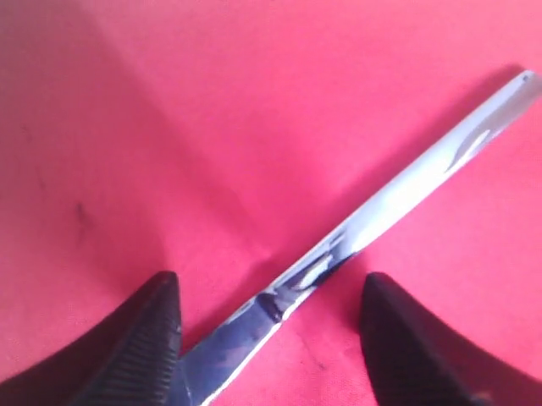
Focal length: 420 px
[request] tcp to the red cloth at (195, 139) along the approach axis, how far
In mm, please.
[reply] 23 mm.
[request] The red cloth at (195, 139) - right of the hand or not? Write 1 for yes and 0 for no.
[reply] 0
